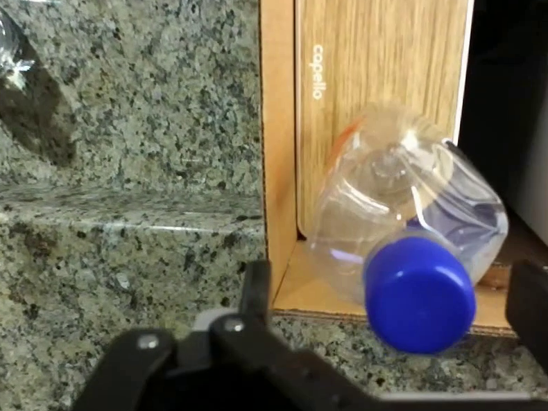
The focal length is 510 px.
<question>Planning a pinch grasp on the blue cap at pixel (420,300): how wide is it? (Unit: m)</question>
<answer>Approx. 0.029 meters.</answer>
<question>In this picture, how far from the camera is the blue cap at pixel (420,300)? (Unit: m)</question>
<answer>Approx. 0.137 meters.</answer>
